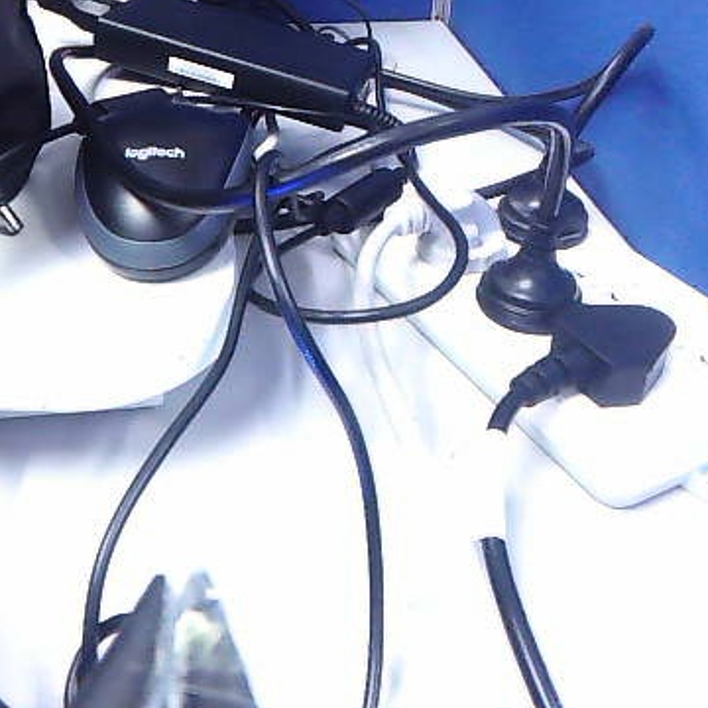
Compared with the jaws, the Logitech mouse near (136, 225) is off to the left.
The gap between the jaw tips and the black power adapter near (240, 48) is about 13 in.
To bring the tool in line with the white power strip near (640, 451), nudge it right.
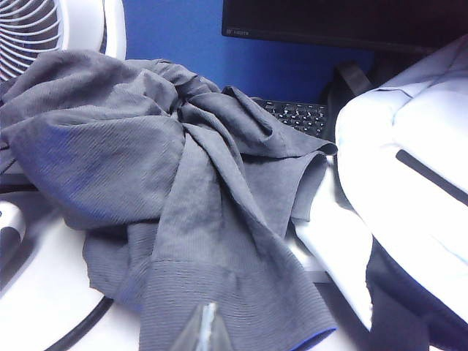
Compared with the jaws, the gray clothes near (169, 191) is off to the left.
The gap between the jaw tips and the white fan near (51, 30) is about 15 in.
